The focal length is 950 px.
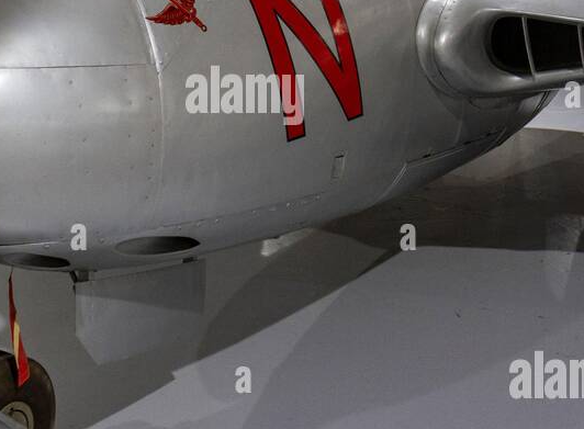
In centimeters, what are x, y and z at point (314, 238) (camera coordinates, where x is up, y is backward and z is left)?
(-16, -643, -15)

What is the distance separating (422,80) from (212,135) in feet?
4.74

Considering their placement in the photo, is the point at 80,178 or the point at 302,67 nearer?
the point at 80,178

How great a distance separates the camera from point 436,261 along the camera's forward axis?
6.02 meters

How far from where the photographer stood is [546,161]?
8.35m

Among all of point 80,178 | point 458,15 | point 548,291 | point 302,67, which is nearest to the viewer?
point 80,178

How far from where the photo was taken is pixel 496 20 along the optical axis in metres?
4.75

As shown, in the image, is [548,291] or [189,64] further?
[548,291]

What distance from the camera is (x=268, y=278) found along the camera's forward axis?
5.75 meters

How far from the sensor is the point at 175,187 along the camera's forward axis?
11.3ft

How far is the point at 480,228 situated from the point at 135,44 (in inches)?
152

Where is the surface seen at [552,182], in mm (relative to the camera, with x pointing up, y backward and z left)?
(265, -7717, -2088)

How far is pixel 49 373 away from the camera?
453 centimetres

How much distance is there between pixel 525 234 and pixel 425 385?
7.86 ft

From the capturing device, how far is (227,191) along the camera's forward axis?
3628mm

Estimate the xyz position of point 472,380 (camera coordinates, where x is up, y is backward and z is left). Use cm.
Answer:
(-76, -448, -83)

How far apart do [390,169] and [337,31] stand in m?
0.80

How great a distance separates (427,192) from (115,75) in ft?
15.0

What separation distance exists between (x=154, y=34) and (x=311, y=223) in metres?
1.24

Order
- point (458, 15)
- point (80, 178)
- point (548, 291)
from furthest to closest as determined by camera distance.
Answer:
point (548, 291), point (458, 15), point (80, 178)

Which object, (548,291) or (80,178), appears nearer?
(80,178)

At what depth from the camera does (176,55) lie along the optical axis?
3.41 m

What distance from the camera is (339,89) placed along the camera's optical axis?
13.2ft
